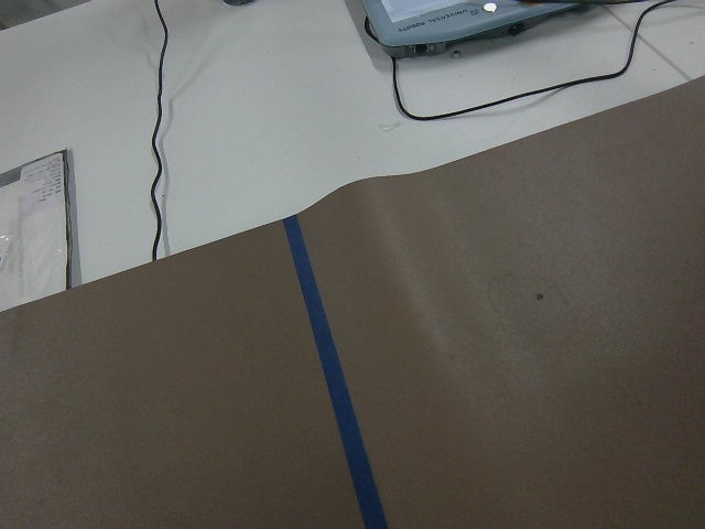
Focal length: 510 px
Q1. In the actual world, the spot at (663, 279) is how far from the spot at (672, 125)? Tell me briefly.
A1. The distance is about 0.124m.

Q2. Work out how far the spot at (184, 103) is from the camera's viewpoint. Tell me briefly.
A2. It's 0.625m away.

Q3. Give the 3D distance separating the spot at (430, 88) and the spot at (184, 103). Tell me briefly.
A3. About 0.297m.

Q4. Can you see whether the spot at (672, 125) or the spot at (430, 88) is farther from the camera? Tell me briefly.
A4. The spot at (430, 88), it's more distant.

